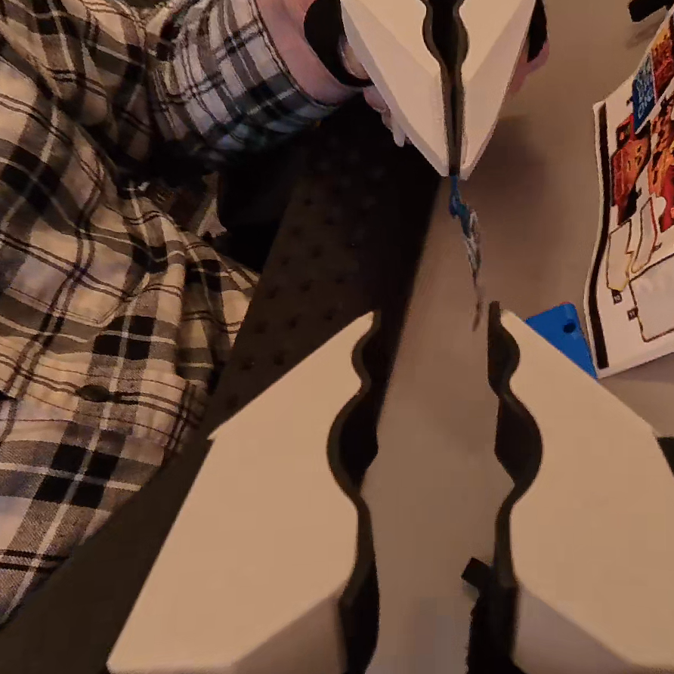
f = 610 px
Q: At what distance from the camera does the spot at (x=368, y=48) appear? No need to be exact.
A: 0.19 m
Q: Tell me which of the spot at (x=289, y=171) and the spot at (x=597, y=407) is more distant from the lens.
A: The spot at (x=289, y=171)
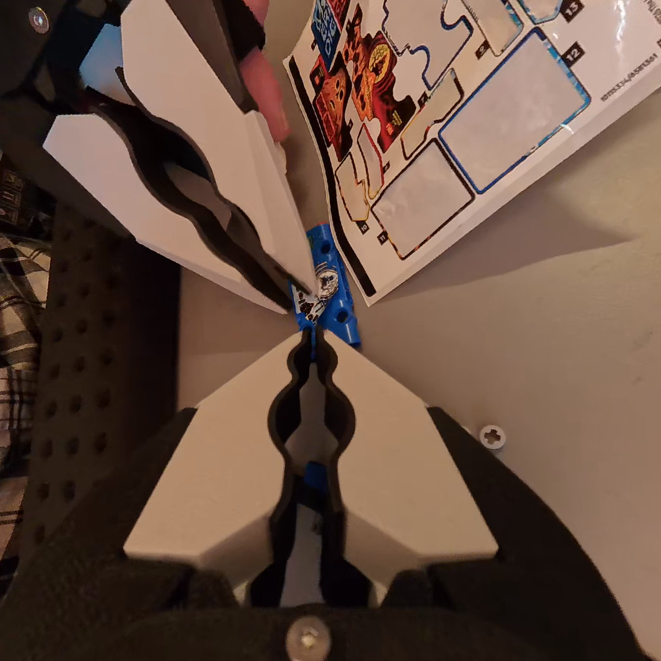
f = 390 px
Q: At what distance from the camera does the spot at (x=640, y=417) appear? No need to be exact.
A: 0.11 m
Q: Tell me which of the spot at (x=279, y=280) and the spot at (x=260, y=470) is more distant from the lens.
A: The spot at (x=279, y=280)
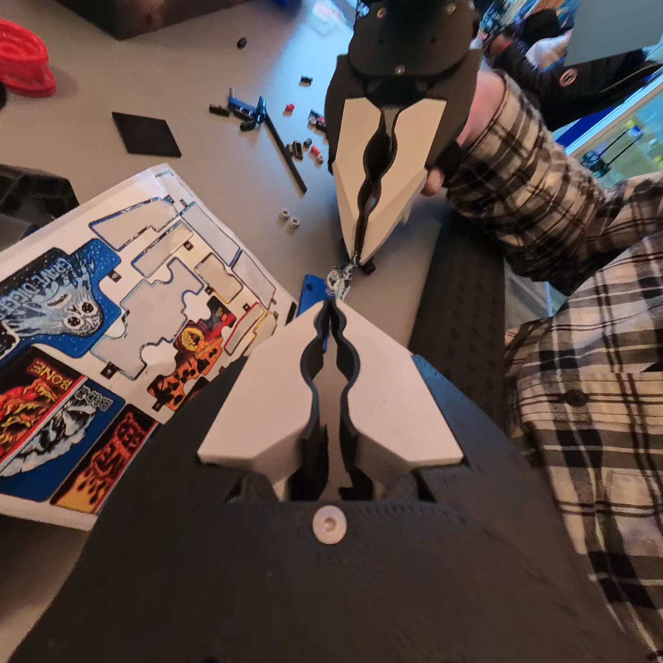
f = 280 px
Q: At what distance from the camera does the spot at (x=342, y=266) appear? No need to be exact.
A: 0.23 m
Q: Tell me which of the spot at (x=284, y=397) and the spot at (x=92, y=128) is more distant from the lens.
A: The spot at (x=92, y=128)
